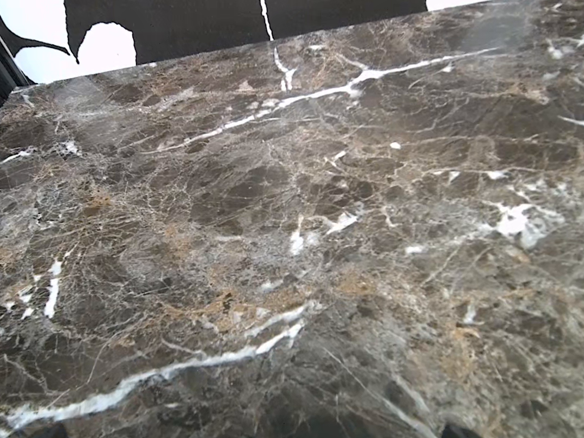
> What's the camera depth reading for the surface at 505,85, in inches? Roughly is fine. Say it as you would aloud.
eleven inches
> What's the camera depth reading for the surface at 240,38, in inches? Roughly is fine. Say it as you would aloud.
fifteen inches
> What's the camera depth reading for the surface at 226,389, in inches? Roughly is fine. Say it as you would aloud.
six inches
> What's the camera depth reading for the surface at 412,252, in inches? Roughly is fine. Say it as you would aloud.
eight inches
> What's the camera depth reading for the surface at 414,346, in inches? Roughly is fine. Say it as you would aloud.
seven inches
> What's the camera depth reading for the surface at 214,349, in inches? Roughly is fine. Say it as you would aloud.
seven inches
